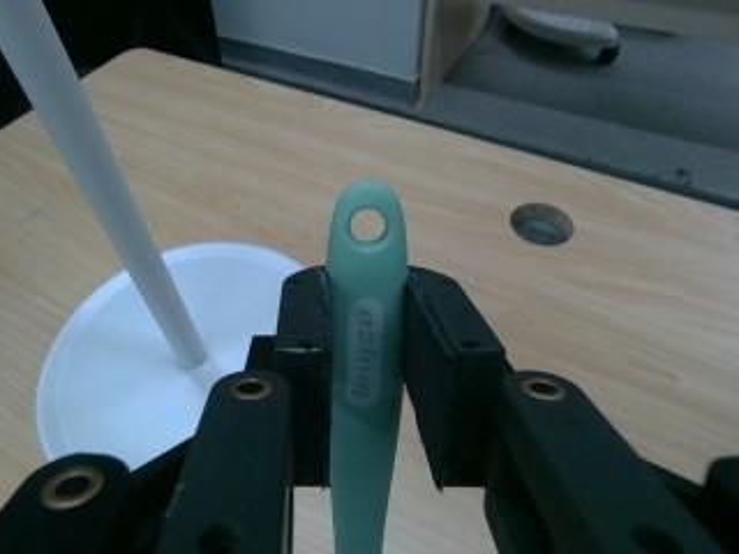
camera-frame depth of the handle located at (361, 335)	0.10 metres
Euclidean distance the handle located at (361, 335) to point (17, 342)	0.35 metres
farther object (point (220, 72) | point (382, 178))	Point (220, 72)
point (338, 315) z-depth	0.10 metres
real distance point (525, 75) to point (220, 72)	1.39 metres
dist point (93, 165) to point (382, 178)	0.29 metres
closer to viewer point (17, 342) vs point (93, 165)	Point (93, 165)
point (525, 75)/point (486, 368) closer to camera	Point (486, 368)
